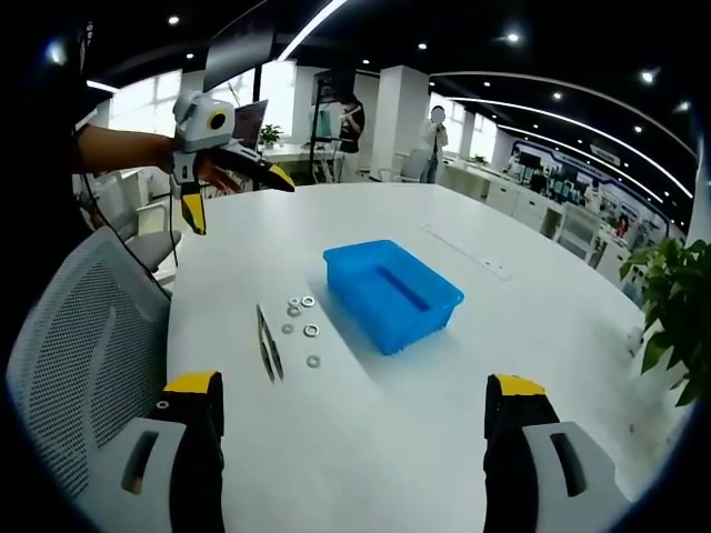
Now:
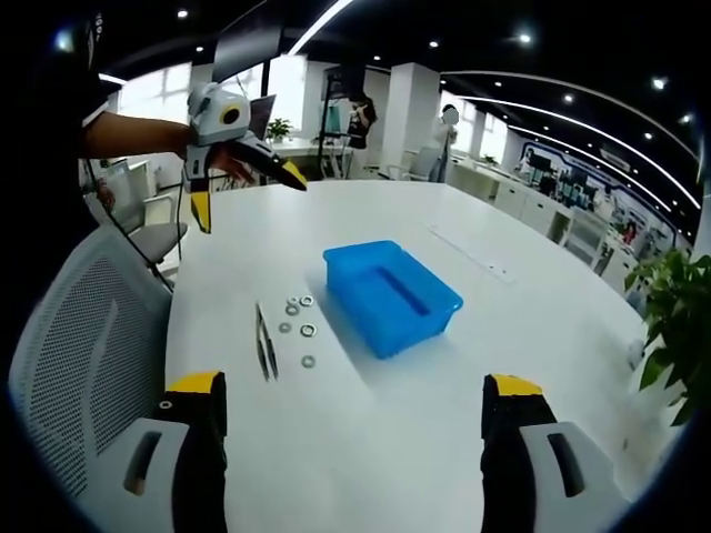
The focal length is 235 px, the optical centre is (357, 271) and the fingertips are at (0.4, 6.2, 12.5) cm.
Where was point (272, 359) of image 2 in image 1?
[276, 361]
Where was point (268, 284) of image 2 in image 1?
[267, 287]
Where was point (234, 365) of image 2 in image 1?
[238, 368]
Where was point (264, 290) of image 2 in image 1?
[264, 292]
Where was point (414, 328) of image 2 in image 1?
[417, 324]
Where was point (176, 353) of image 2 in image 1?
[176, 357]
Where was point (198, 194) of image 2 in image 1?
[190, 196]
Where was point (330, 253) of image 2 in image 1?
[330, 253]
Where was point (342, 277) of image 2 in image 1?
[343, 276]
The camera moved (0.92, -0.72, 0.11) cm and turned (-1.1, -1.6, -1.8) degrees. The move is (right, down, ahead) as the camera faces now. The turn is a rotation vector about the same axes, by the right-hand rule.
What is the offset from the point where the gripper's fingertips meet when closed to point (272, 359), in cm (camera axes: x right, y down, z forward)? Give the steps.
Match in image 1: (276, 361)
Lens distortion: small
Without the rotation = (276, 361) rotated by (1.1, 1.6, 1.8) degrees = (281, 353)
Parallax in x = 281 - 272 = 9 px, too small to triangulate
Depth ~ 23.2 cm
Right of the camera ~ -9.3 cm
Down from the camera ~ 9.6 cm
Offset = (right, down, depth) - fingertips = (-9.3, 9.6, 23.2) - (0.4, 6.2, 12.5) = (-9.7, 3.4, 10.7) cm
If I closed now, would that point be between the fingertips? no
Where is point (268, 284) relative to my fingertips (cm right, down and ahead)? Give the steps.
Match in image 1: (267, 287)
Lens distortion: small
Without the rotation = (267, 287) rotated by (1.1, 1.6, 1.8) degrees = (274, 280)
Parallax in x = 274 - 268 = 6 px, too small to triangulate
Depth ~ 33.6 cm
Right of the camera ~ -13.4 cm
Down from the camera ~ 2.0 cm
Offset = (right, down, depth) - fingertips = (-13.4, 2.0, 33.6) - (0.4, 6.2, 12.5) = (-13.8, -4.2, 21.1) cm
If I closed now, would that point be between the fingertips? no
